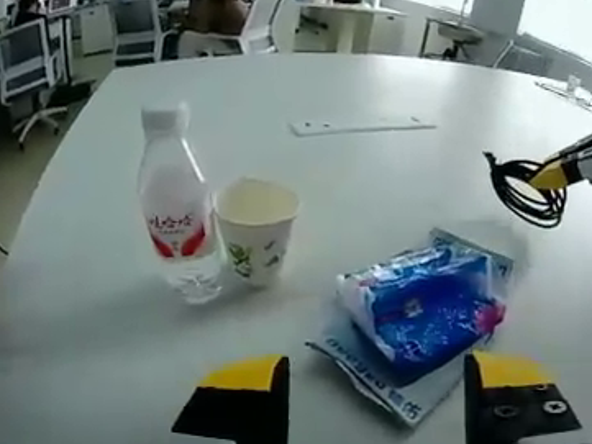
- how far apart pixel (551, 66) and pixel (530, 84)
A) 1515 millimetres
B) 4577 millimetres
C) 2634 millimetres
- A
- Pixel (502, 184) nearer to the lens than pixel (135, 86)?
A) Yes
B) No
- A
- how far is pixel (236, 382) from pixel (502, 184) in real life
A) 384 millimetres
B) 201 millimetres
- A
